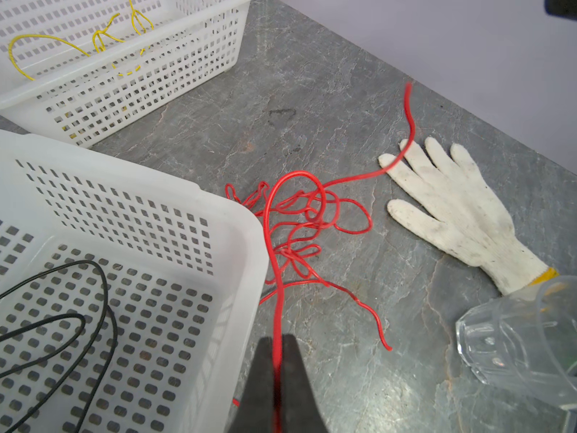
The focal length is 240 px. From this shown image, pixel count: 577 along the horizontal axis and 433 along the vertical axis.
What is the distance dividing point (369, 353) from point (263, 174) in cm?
21.2

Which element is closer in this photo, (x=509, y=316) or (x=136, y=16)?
(x=509, y=316)

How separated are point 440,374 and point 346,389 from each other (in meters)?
0.09

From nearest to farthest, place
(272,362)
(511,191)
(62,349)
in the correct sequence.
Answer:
(272,362), (62,349), (511,191)

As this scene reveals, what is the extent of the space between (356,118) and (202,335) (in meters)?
0.34

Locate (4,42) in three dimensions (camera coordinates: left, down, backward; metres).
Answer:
(0.394, -0.226, -0.307)

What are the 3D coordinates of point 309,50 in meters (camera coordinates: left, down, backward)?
(-0.037, -0.278, -0.436)

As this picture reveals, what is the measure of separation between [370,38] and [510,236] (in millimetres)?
422

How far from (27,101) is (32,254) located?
0.13m

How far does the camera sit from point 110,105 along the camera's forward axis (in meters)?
0.27

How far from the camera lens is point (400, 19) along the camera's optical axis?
17.75 inches

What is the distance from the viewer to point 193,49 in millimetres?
296

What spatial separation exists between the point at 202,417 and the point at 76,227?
0.22m

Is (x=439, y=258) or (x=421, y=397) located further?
(x=439, y=258)

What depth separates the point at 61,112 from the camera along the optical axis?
0.749 ft

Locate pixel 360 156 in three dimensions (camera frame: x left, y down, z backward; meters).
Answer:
(-0.097, -0.077, -0.339)

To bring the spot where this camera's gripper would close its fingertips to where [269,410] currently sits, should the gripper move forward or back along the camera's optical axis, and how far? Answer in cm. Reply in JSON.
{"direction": "back", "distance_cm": 3.1}

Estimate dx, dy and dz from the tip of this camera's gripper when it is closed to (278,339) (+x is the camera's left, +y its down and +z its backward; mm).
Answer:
(-3, -4, -3)

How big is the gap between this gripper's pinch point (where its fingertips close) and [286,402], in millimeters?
31

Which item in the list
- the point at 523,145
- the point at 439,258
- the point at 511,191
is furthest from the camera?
the point at 523,145

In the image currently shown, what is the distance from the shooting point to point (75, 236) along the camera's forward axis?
0.23 metres

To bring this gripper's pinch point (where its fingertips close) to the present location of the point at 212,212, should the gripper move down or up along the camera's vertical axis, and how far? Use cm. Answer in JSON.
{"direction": "up", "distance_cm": 5.2}

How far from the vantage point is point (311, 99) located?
379 millimetres

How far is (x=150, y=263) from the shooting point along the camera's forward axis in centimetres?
23.3

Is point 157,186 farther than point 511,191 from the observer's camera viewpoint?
No

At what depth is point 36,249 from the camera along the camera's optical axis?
0.22 metres

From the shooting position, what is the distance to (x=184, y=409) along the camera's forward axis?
0.616 feet
